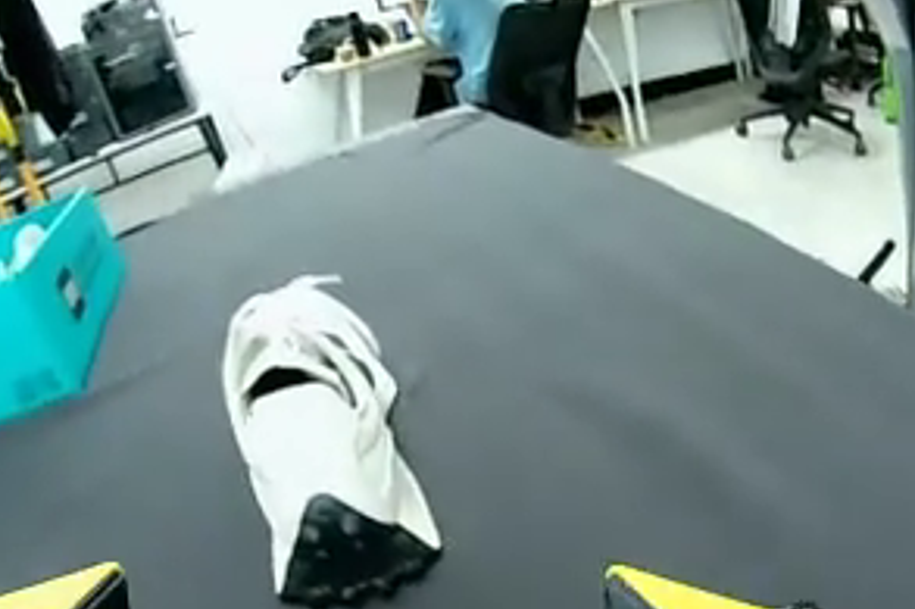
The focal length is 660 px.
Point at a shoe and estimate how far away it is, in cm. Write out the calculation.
Position in the image: (307, 388)
Endpoints: (249, 464), (386, 423)
Span in the image = √((386 - 249)² + (464 - 423)²) = 143 px
Physical span ≈ 7.4 cm
Distance from the camera = focal length × physical span / span in the image = 660 × 7.4 / 143 = 34.2 cm
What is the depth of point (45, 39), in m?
2.140
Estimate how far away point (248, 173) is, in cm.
285.2
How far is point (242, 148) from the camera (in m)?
3.229
